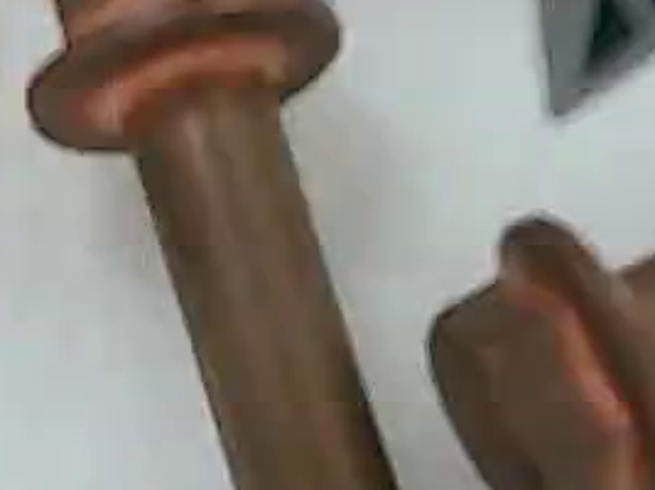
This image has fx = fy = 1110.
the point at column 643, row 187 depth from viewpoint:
16 centimeters.
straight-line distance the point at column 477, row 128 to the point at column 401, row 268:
2 centimeters.
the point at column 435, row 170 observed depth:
15 centimeters.
